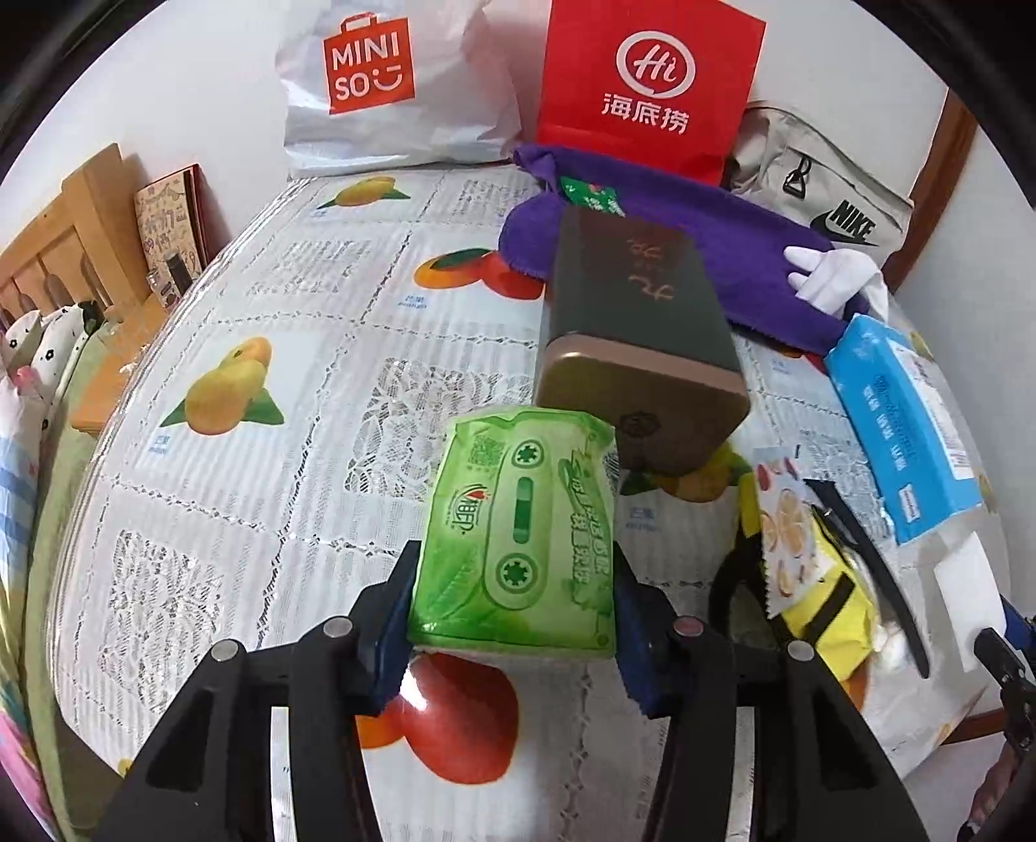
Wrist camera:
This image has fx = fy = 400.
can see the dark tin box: True.
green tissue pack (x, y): 518,531
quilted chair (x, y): Not found.
